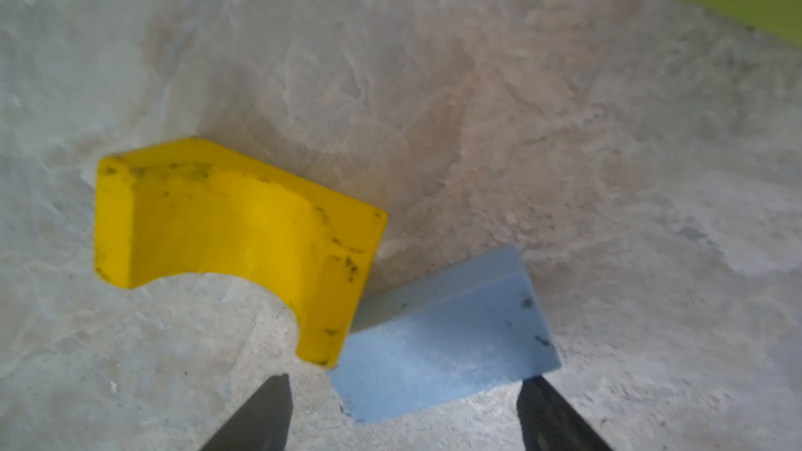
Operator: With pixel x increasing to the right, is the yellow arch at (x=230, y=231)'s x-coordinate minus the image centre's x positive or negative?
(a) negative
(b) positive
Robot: a
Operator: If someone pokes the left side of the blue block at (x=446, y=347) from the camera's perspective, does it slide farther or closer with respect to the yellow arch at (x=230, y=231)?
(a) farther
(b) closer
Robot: a
